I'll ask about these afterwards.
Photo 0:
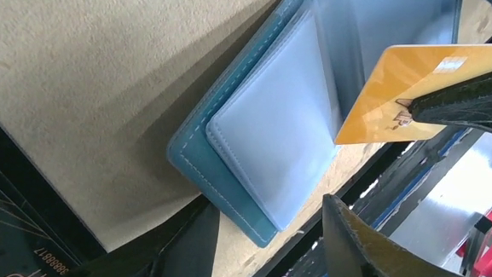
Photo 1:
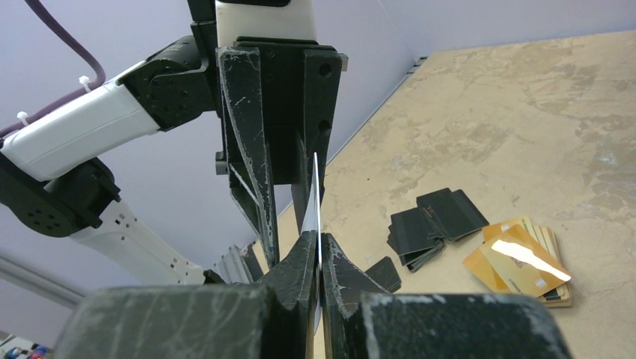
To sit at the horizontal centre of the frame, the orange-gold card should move left.
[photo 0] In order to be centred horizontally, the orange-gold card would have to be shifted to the left.
